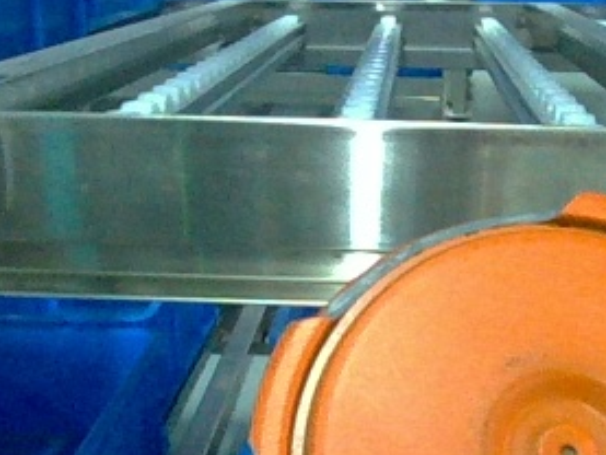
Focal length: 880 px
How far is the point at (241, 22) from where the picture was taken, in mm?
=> It's about 1268 millimeters away.
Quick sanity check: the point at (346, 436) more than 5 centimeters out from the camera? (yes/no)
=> Yes
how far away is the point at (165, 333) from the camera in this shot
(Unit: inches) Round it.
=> 46 inches, roughly.
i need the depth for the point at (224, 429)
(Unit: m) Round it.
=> The depth is 1.19 meters.
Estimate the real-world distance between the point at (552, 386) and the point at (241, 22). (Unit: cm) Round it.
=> Looks like 124 centimeters.
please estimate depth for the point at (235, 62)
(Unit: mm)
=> It's 891 millimeters away.
